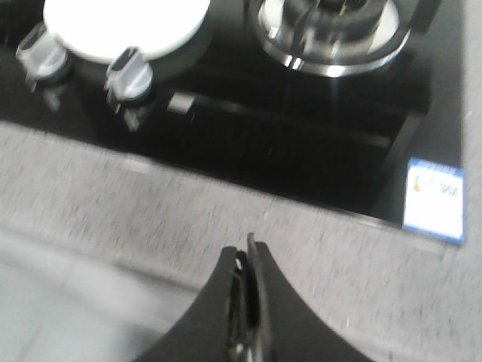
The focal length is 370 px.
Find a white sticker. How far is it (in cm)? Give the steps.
Pixel: (433, 199)
Endpoints: (404, 197), (463, 204)
Apparent span = sqrt((463 - 404)^2 + (204 - 197)^2) = 59 px
Actual span ≈ 4.6 cm
Distance from the camera = focal length * actual span / apparent span = 370 * 4.6 / 59 = 28.8 cm
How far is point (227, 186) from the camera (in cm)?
32.0
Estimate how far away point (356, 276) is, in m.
0.28
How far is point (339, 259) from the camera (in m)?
0.28
